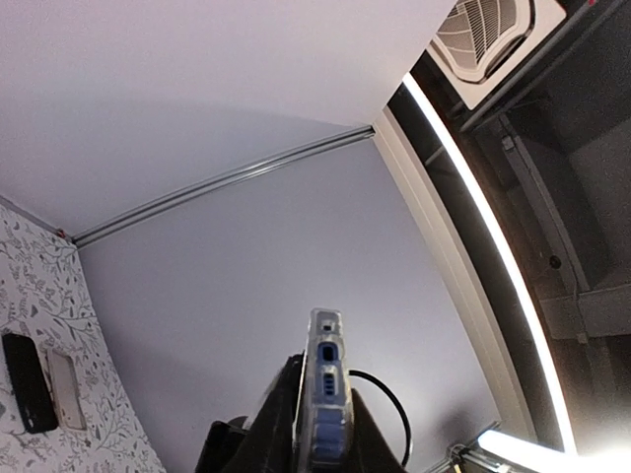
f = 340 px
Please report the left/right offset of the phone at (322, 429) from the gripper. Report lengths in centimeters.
0.2 cm right, more or less.

